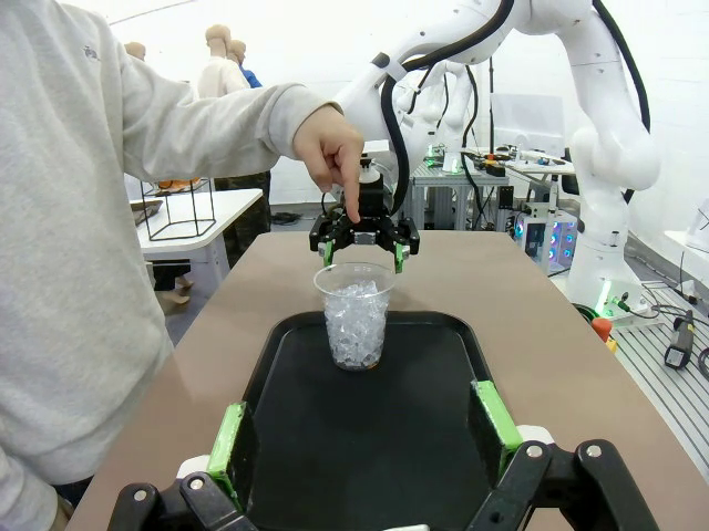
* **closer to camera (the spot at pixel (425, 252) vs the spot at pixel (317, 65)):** The spot at pixel (425, 252)
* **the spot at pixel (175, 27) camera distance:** 317.7 cm
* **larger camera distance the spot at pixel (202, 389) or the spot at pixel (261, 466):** The spot at pixel (202, 389)
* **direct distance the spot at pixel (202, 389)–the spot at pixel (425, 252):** 51.2 cm
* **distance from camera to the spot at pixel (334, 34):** 321.9 cm
